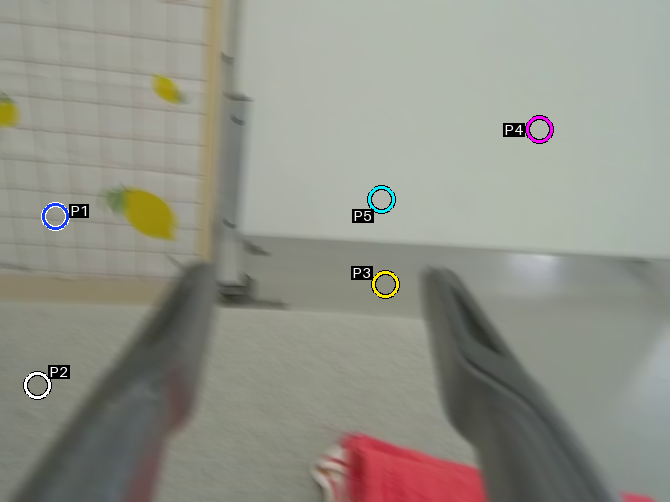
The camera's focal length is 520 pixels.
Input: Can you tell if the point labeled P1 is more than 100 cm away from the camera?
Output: No.
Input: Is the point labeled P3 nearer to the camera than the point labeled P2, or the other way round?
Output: The point labeled P2.
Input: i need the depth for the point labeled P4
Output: 107.2 cm.
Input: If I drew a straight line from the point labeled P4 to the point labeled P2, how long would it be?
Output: 102.2 cm.
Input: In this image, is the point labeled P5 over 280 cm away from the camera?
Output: No.
